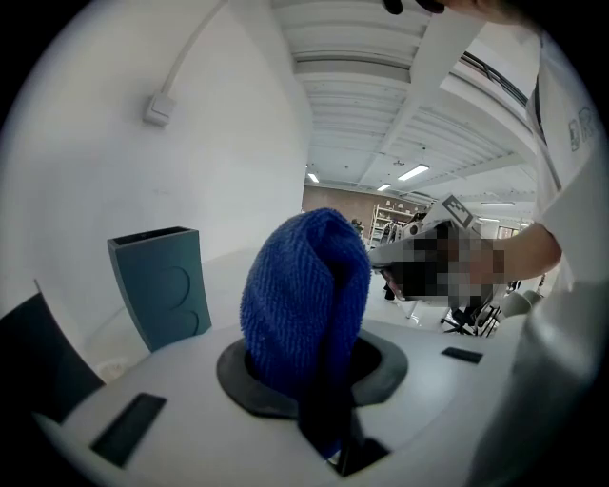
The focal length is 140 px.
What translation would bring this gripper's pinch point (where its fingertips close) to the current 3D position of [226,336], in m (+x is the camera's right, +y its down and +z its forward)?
(-0.184, 0.169, 0.165)

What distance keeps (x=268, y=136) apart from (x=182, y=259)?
1053mm

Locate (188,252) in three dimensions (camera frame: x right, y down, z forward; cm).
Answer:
(-20.5, 2.1, 21.9)

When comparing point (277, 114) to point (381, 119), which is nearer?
point (277, 114)

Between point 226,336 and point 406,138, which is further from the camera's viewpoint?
point 406,138

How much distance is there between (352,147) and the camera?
2.56 metres

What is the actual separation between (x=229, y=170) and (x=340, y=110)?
1.93 m

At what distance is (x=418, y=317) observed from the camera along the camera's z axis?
1.74m

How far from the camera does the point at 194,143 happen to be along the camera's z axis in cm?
41.4

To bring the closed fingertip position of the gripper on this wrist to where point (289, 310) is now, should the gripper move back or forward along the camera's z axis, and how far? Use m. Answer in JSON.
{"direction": "back", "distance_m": 0.051}

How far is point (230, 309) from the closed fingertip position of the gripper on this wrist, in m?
0.36

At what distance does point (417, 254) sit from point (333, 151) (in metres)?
3.40

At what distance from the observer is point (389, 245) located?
16.3cm

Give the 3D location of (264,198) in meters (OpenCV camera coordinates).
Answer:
(-0.296, -0.322, 1.047)

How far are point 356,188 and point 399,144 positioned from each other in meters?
2.70

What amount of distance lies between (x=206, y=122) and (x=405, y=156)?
3.36 meters

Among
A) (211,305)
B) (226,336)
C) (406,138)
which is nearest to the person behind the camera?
(226,336)

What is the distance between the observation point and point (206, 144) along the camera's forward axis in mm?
466

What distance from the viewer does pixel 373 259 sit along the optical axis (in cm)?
17.2

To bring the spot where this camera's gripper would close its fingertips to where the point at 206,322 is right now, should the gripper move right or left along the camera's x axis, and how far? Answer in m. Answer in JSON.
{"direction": "left", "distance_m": 0.233}

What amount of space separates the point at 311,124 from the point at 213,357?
2558 mm

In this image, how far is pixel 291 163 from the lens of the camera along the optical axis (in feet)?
4.66

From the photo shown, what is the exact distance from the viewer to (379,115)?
4.818ft

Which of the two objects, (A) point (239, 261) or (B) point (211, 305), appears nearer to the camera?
(B) point (211, 305)

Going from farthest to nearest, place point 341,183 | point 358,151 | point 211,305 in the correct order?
point 341,183 → point 358,151 → point 211,305

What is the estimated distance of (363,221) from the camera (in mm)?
4776

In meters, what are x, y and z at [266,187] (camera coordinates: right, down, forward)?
(-0.278, -0.407, 1.052)
